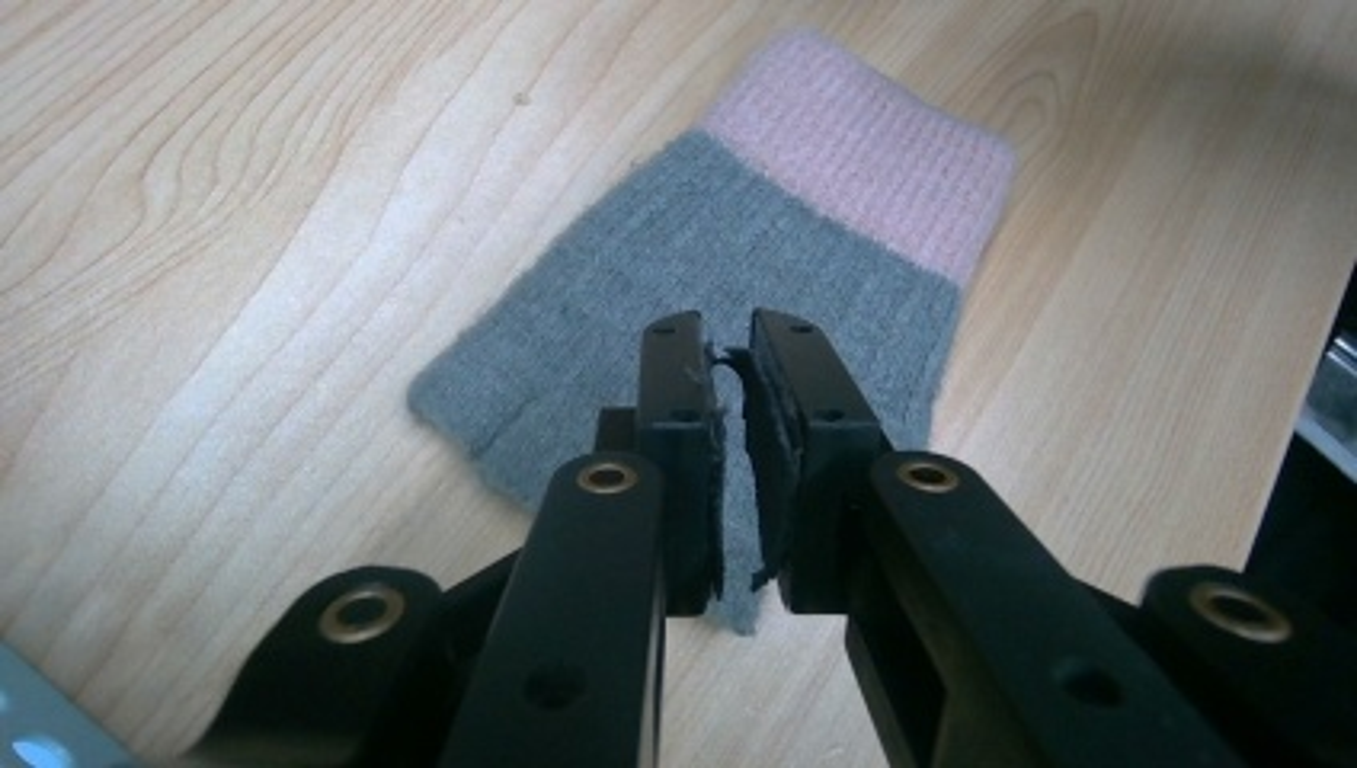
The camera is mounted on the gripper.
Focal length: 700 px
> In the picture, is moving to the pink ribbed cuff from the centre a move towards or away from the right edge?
towards
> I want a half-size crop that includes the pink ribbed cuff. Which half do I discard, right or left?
left
